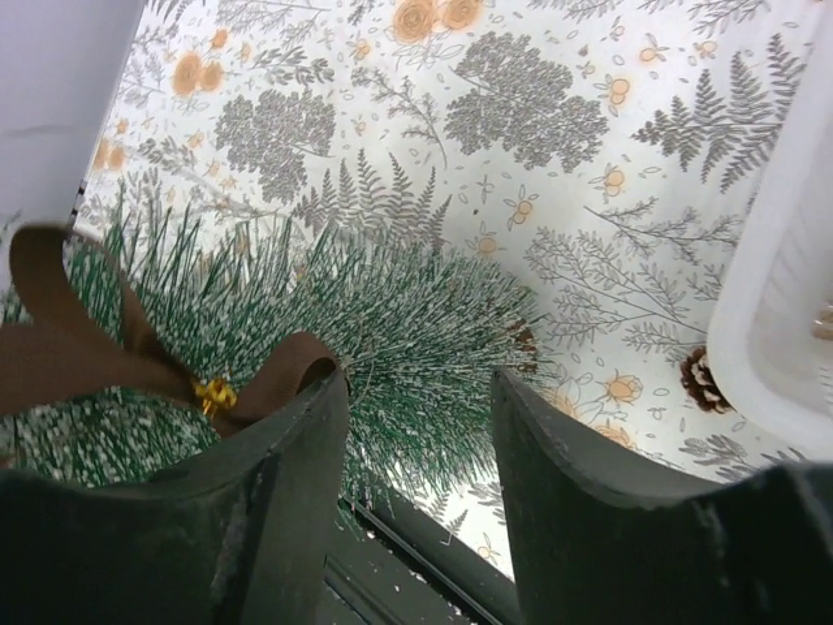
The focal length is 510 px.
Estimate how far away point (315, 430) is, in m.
0.109
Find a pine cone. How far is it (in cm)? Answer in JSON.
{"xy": [698, 380], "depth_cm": 26.9}
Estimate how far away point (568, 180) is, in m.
0.340
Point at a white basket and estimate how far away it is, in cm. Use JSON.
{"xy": [771, 367], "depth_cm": 20.5}
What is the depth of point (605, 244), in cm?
32.7
